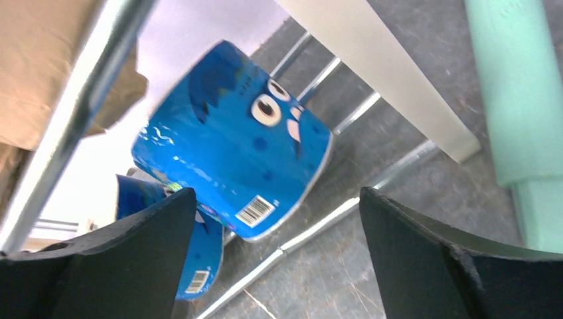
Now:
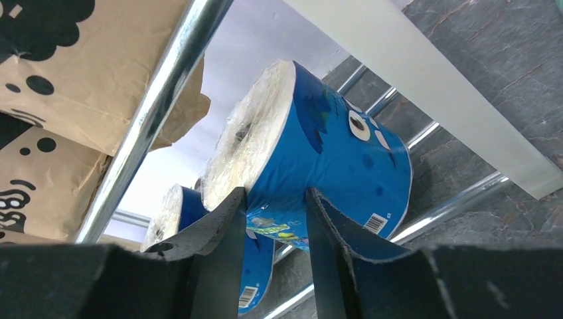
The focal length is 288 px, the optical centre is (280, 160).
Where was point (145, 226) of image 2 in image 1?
[72, 230]
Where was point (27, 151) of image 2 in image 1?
out of view
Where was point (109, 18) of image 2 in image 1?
out of view
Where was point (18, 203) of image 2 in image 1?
out of view
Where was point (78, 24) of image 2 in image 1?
out of view
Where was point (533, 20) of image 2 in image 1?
out of view
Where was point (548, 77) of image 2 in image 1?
[448, 35]
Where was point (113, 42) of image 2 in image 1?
out of view
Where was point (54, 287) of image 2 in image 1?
on the gripper
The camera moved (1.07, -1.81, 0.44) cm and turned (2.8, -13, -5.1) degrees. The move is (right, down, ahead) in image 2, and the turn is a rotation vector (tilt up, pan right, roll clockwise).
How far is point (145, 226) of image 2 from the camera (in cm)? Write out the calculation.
Same point in image 1: (72, 230)
Lens distortion: small
With the camera's turn undone = (72, 230) rotated by (-2.8, 13, 5.1) degrees = (152, 221)
Shift in x = 152 - 145 = 7 px, too small to triangulate
Estimated depth ~ 95.9 cm
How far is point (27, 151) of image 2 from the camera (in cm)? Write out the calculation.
Same point in image 1: out of view, so can't triangulate
Estimated depth ~ 14.2 cm
